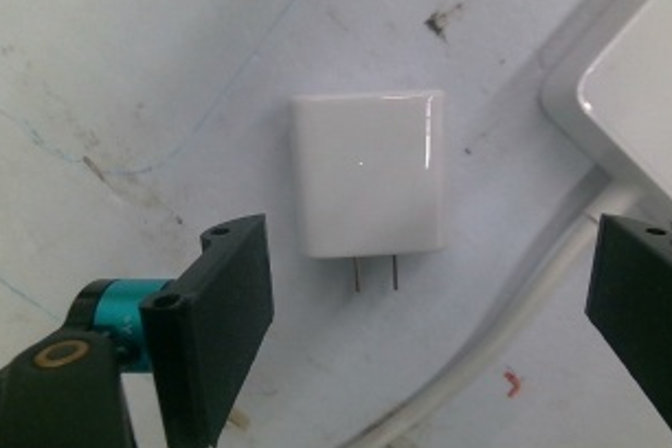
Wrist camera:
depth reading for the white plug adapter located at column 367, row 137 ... 5.4 inches
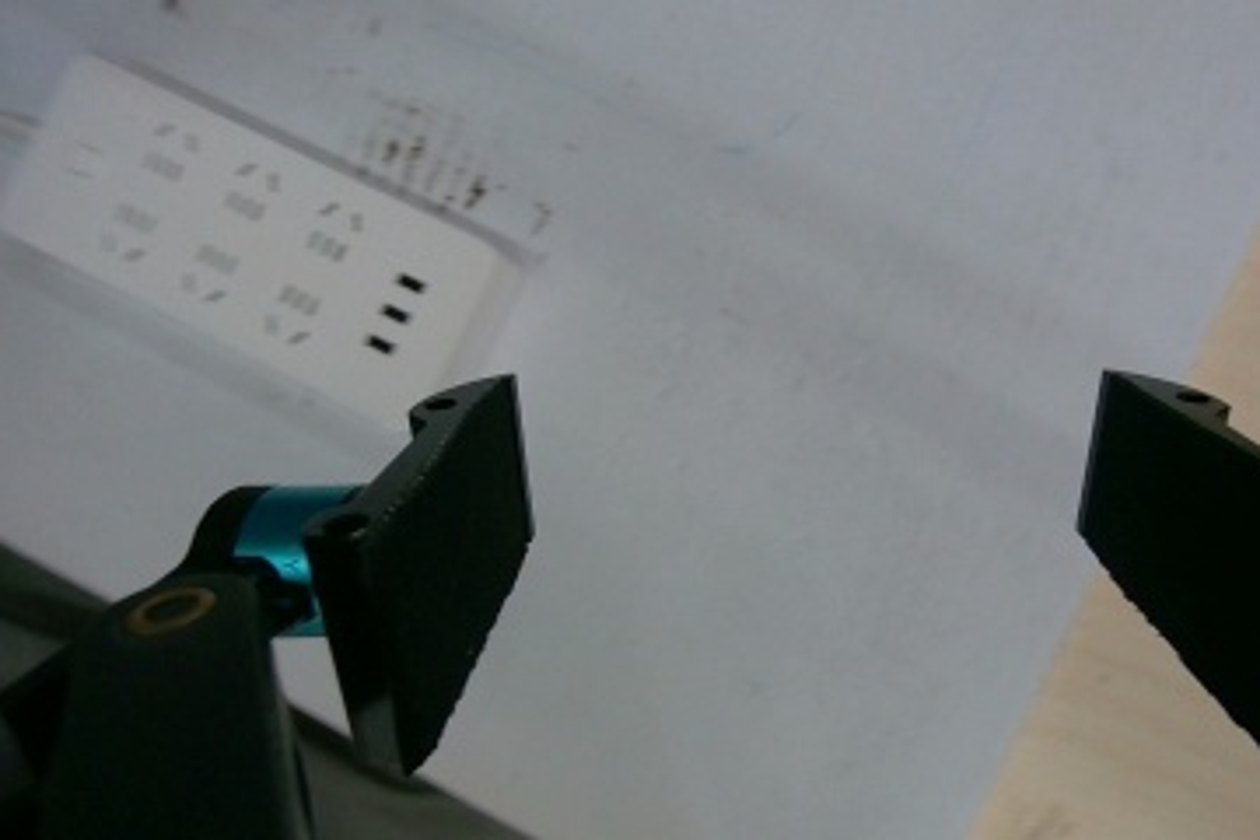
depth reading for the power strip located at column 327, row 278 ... 12.4 inches
